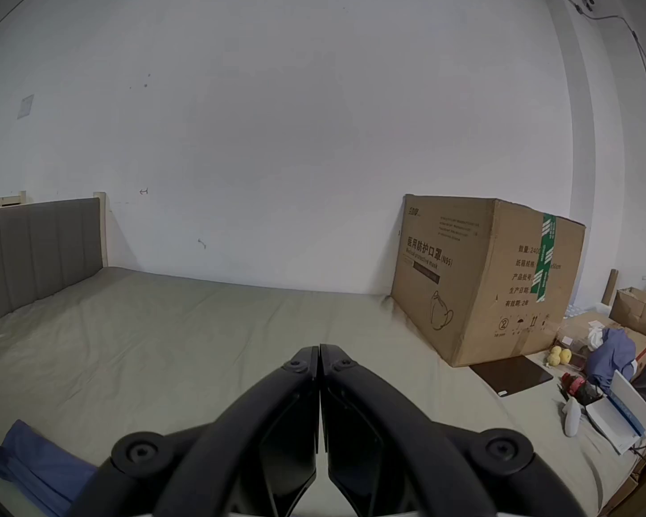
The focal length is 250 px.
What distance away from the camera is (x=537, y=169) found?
114.2 centimetres

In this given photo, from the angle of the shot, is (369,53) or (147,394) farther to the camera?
(369,53)

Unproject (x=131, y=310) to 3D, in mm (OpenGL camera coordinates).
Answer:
(-643, -189, -691)

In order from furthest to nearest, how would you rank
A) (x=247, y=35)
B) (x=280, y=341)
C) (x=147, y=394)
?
(x=247, y=35), (x=280, y=341), (x=147, y=394)

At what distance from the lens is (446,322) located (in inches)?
28.14

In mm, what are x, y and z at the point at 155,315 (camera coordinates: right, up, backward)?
(-547, -197, -705)

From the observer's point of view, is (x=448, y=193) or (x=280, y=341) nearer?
(x=280, y=341)

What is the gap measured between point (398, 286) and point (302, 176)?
65.1 centimetres

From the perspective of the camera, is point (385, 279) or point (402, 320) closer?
point (402, 320)

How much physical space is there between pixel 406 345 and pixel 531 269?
0.453 m

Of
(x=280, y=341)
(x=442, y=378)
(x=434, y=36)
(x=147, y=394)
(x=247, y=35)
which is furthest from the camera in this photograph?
(x=434, y=36)

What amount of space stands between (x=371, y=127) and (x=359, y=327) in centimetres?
83.9

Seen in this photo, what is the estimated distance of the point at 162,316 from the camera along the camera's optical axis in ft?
2.331

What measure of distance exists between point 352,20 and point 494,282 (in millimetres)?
1295

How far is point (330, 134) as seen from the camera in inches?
39.63

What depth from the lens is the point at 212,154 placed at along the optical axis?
97.5cm

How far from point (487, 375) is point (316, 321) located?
1.889 feet

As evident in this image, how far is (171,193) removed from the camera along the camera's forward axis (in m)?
0.995

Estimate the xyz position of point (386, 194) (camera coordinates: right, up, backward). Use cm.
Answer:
(29.0, 28.8, -109.9)

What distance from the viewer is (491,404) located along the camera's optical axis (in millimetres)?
470

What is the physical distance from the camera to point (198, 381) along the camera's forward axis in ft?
1.597

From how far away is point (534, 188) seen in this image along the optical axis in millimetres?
1170

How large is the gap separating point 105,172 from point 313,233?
1115 millimetres
